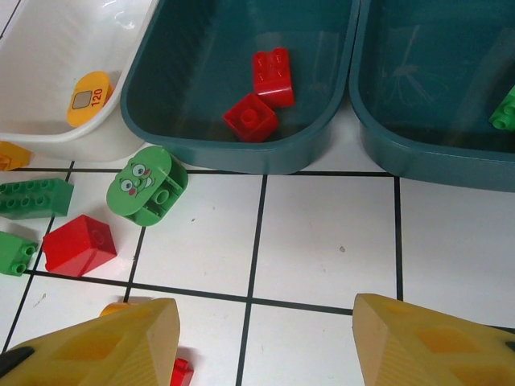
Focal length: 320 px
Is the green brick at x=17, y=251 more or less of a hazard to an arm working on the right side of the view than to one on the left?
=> Less.
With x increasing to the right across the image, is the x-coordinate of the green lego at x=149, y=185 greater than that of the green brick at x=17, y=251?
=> Yes.
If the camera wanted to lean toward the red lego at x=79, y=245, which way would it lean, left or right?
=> Left.
